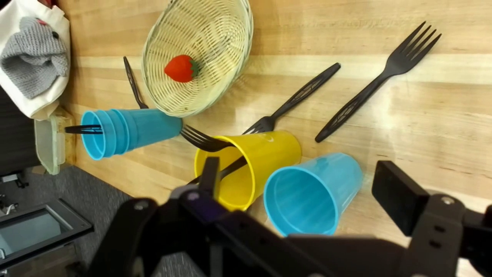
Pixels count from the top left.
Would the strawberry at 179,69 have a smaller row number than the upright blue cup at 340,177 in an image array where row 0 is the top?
yes

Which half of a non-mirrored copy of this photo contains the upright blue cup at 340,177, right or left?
right

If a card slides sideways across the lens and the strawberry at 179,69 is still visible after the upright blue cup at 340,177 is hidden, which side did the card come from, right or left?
right

